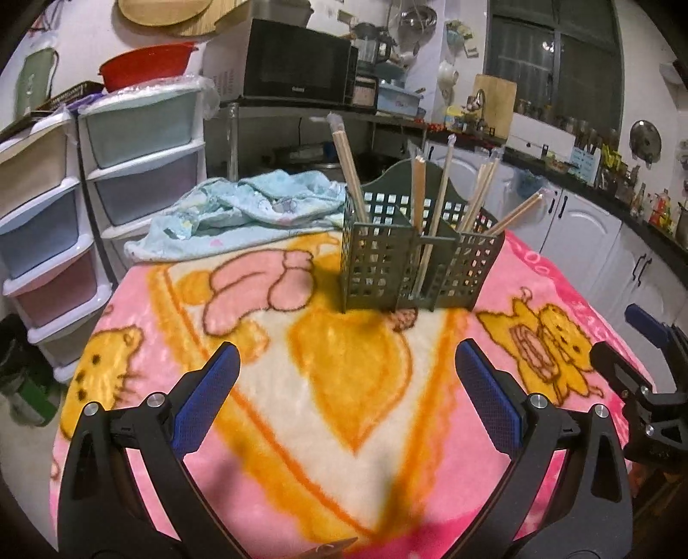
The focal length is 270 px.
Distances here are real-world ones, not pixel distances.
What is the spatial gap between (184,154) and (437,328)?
660 millimetres

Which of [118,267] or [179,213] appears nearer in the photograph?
[179,213]

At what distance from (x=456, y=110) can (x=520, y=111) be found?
1.616 feet

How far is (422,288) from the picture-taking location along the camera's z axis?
29.6 cm

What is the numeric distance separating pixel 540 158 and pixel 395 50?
122.5cm

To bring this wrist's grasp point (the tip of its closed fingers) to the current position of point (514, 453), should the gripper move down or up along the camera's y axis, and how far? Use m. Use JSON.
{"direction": "down", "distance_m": 0.017}

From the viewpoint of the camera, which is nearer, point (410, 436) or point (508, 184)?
point (410, 436)

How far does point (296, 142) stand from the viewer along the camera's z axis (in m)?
1.16

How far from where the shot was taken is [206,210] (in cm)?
43.2

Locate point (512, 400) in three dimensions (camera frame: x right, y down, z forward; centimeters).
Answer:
(5.3, 4.0, 6.4)

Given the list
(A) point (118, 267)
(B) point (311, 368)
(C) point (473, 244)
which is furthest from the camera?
(A) point (118, 267)

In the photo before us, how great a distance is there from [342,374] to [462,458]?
0.13m

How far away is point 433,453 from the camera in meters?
0.16

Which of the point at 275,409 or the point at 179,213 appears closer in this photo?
the point at 275,409

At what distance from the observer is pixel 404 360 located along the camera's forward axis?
24.3 cm

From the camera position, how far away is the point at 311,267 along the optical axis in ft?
1.18

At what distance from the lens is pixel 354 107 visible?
90.0 cm

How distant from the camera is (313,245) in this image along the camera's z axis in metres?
0.41

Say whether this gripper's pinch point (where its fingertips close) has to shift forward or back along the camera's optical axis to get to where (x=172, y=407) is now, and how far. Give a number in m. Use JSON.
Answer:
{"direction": "back", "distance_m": 0.070}

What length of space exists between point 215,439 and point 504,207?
1521 mm

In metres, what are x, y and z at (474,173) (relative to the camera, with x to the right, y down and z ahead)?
(0.721, -0.553, 1.265)

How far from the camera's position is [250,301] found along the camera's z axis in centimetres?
28.9

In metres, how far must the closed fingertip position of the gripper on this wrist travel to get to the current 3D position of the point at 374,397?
0.11

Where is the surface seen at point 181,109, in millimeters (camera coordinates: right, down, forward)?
(-399, -404, 469)

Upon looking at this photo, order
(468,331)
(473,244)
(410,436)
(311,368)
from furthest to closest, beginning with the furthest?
(468,331) > (473,244) > (311,368) > (410,436)

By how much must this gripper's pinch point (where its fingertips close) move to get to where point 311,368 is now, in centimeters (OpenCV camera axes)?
(-2.8, 5.0, 9.6)

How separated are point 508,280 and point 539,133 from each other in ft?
5.59
